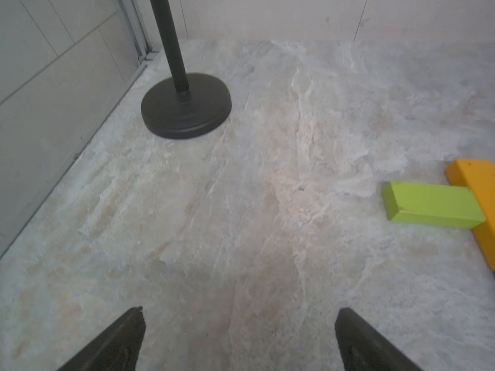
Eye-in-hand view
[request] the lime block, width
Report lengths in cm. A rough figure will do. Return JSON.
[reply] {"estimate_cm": 3}
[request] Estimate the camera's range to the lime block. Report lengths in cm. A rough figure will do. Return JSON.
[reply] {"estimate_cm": 16}
